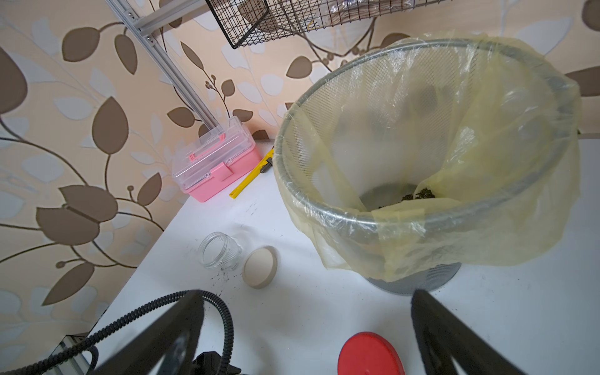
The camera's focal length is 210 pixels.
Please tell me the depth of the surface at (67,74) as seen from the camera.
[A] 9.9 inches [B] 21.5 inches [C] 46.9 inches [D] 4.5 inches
B
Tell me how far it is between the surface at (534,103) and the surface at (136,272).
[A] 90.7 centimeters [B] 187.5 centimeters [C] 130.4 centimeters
A
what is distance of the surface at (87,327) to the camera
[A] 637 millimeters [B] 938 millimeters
A
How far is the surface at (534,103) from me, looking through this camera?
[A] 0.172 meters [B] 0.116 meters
A
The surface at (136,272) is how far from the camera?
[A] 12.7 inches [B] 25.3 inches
B
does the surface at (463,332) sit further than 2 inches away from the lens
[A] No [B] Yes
B
